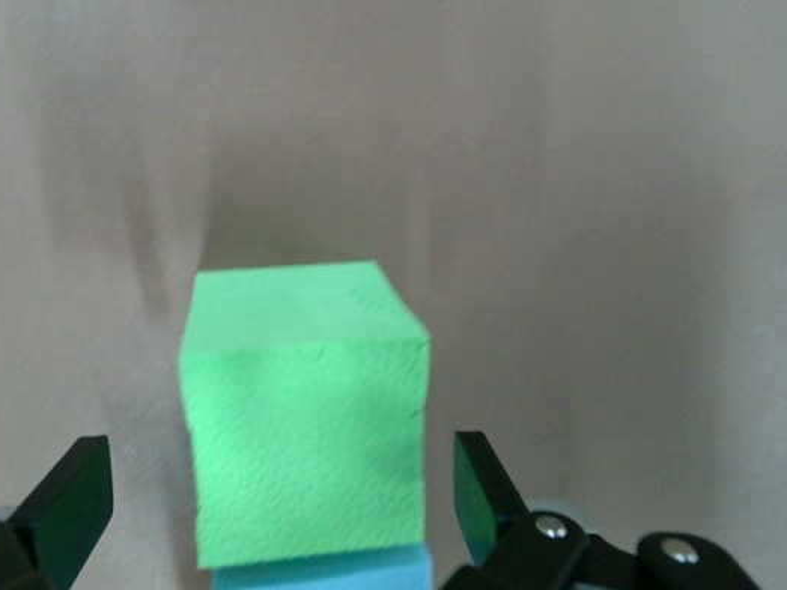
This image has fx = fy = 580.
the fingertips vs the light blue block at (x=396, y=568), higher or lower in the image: higher
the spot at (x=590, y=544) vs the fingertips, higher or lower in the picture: lower
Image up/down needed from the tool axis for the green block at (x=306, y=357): up
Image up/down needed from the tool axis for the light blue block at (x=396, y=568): down
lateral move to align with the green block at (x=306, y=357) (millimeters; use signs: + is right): 7
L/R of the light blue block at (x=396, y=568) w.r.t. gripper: right
